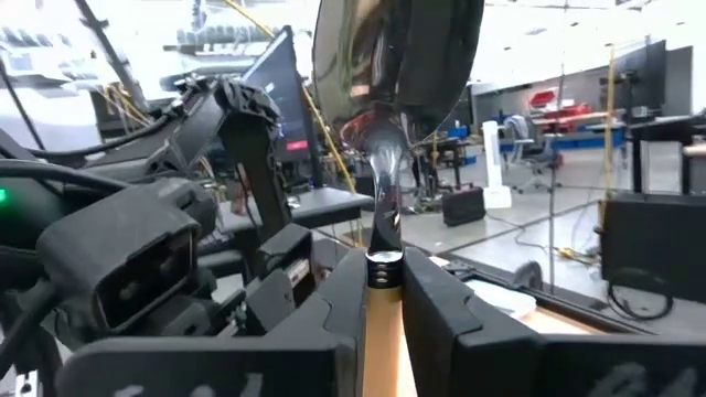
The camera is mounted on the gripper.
Is the surface at (496,233) nearer the camera than the spoon at pixel (397,66) is?
A. Yes
B. No
=> B. No
Find the distance between the orange handle at pixel (383,303) and the camera. (Unit: m) Roughly is fine.
=> 0.1 m
What distance is the surface at (351,266) from the camera at? (Unit: m) Roughly is fine.
=> 0.1 m
Is the camera more than 0.2 m away from the surface at (195,118)?
A. No
B. Yes
=> B. Yes
If you stretched a string from the surface at (687,323) straight to the orange handle at pixel (383,303), how long would it be?
A. 10.2 m
B. 6.3 m
C. 3.9 m
D. 2.4 m
=> D. 2.4 m
